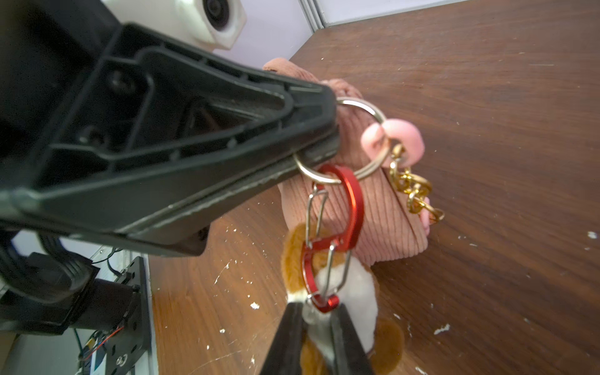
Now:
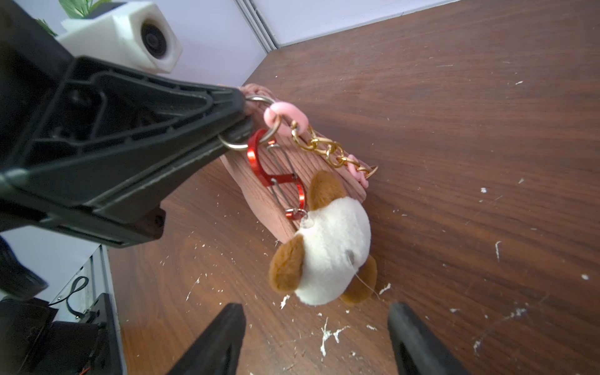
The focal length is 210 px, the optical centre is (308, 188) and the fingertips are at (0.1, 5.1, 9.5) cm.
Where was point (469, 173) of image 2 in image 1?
[571, 209]
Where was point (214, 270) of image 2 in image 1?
[244, 259]
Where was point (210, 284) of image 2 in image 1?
[239, 273]
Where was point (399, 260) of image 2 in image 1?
[464, 298]
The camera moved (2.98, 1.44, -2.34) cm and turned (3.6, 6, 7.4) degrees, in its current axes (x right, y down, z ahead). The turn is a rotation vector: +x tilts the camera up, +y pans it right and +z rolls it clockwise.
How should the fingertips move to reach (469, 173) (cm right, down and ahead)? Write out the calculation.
Same point in image 1: (571, 209)
Lens distortion: small
Corrected for the turn = (571, 209) rotated by (-3.6, -6, -7.4) degrees = (523, 190)
Shift in x = 523 - 469 = 54 px
Pixels from centre = 523 - 308 = 215 px
Depth = (focal length · move right - pixels from centre · move ahead) / shift = (210 · 2.98 - 215 · (-2.34)) / 54 = (625.8 - (-503.1)) / 54 = 1128.9 / 54 = 20.9 cm
Right of the camera = (x - centre x) · depth / focal length = (469 - 308) · 20.9 / 210 = 16.0 cm
Down from the camera = (y - centre y) · depth / focal length = (173 - 188) · 20.9 / 210 = -1.5 cm
Offset = (right, down, depth) - fingertips = (16.0, -1.5, 20.9) - (0.1, 5.1, 9.5) = (15.9, -6.6, 11.4) cm
Is that point where the fingertips would close? no
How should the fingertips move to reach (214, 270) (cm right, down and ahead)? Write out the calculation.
Same point in image 1: (244, 259)
Lens distortion: small
Corrected for the turn = (244, 259) rotated by (-3.6, -6, -7.4) degrees = (228, 287)
Shift in y = 287 - 270 = 17 px
Pixels from centre = 287 - 188 = 99 px
Depth = (focal length · move down - pixels from centre · move ahead) / shift = (210 · 1.44 - 99 · (-2.34)) / 17 = (302.4 - (-231.66)) / 17 = 534.06 / 17 = 31.4 cm
Right of the camera ≈ -14.2 cm
Down from the camera ≈ 11.5 cm
Offset = (right, down, depth) - fingertips = (-14.2, 11.5, 31.4) - (0.1, 5.1, 9.5) = (-14.3, 6.4, 21.9) cm
Is that point where the fingertips would close? no
